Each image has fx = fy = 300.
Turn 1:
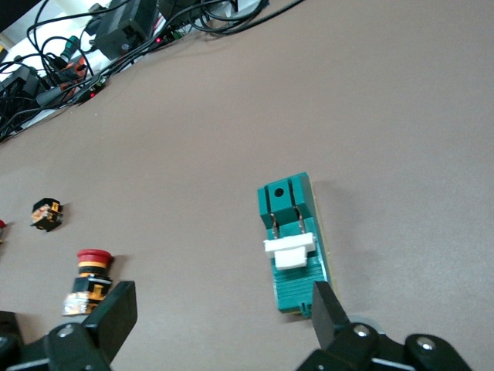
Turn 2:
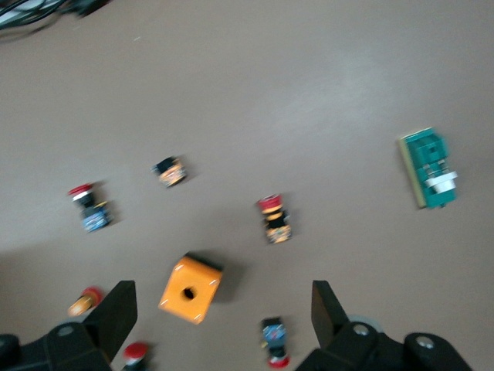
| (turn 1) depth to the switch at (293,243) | 8.9 in |
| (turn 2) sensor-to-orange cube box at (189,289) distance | 18.9 in |
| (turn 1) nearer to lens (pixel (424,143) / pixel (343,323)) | pixel (343,323) |
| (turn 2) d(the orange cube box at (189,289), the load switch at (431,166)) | 16.7 in |
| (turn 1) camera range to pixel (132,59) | 24.8 in |
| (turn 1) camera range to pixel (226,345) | 10.4 in |
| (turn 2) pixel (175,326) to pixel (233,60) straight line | 18.8 in |
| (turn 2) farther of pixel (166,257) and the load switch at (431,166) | pixel (166,257) |
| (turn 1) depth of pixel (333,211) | 10.9 in |
